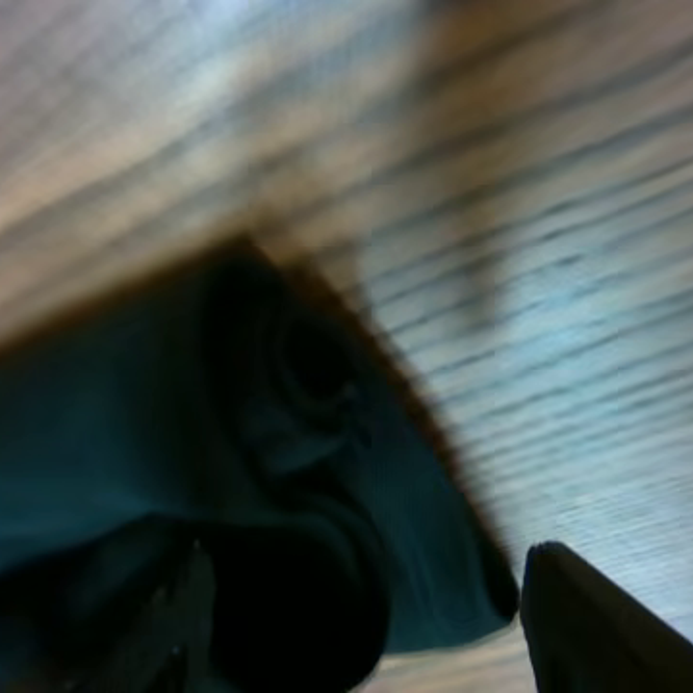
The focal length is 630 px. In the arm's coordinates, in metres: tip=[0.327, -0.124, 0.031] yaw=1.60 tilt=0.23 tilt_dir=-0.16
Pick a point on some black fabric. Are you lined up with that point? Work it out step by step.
Black fabric: pixel (193, 420)
Where the gripper would land: (374, 408)
Offset right in the picture ≈ -0.035 m
Offset up in the picture ≈ -0.002 m
Picture right, in the arm's axes = (cos(yaw), sin(yaw)) = (cos(1.60), sin(1.60)) = (-0.029, 1.000)
Picture up, in the arm's axes = (-sin(yaw), cos(yaw)) = (-1.000, -0.029)
Move = offset right * picture right + offset up * picture up = -0.035 * (-0.029, 1.000) + (-0.002) * (-1.000, -0.029) = (0.003, -0.035) m
New position = tip + move = (0.327, -0.124) + (0.003, -0.035) = (0.330, -0.159) m
Distance to move = sqrt(0.003^2 + (-0.035)^2) = 0.035 m
Lined up (within 0.02 m)? 0.035 >= 0.02, so no
